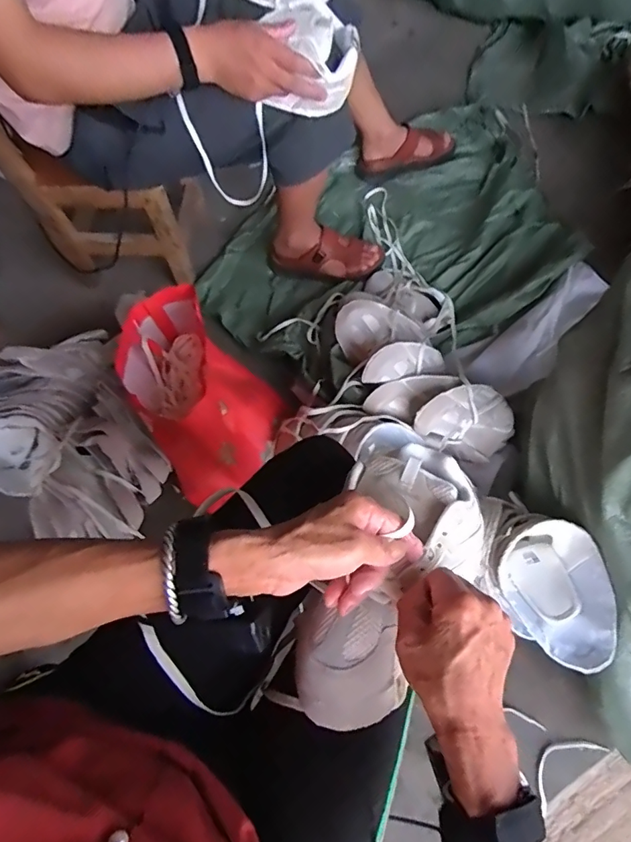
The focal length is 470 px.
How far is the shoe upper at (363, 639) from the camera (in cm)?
38.5
